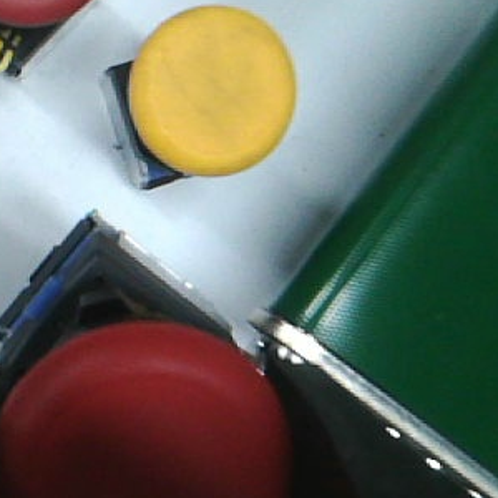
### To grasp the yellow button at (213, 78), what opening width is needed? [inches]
About 1.5 inches

